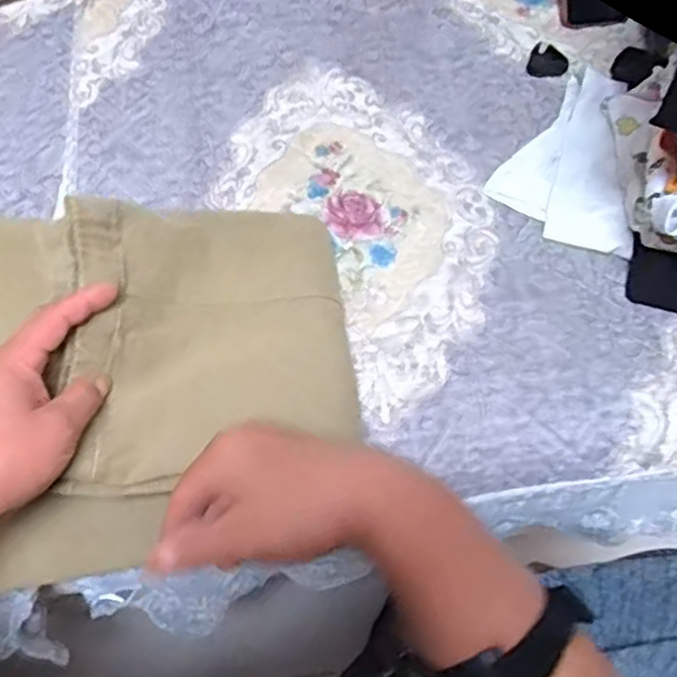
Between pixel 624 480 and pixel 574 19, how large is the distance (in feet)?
1.592

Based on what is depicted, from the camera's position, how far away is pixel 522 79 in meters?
0.666

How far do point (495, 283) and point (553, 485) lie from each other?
16.1 cm

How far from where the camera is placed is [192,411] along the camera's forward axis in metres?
0.455

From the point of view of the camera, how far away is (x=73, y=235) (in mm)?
432

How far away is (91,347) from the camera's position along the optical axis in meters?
0.431

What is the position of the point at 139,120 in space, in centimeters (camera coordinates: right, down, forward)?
(-18.3, -20.0, 63.4)

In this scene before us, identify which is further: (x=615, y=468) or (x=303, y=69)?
(x=303, y=69)

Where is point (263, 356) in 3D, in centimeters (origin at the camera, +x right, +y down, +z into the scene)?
(-5.2, 1.2, 47.5)

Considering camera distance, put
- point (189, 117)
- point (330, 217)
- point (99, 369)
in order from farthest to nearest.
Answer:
point (189, 117)
point (330, 217)
point (99, 369)

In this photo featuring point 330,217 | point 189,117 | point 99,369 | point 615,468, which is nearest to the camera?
point 99,369

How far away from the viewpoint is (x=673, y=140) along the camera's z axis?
515 millimetres

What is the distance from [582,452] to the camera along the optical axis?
0.489 meters

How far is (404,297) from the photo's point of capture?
54.3 cm

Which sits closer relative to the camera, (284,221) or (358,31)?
(284,221)

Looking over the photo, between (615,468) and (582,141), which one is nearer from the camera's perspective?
(615,468)

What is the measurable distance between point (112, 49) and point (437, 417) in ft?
1.583

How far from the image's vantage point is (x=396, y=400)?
0.501m

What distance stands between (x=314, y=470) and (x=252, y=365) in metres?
0.159

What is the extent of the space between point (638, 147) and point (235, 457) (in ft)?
1.473

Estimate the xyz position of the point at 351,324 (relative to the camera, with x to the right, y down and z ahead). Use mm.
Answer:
(10, -11, 532)

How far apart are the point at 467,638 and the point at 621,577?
170 millimetres

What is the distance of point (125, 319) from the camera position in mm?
448
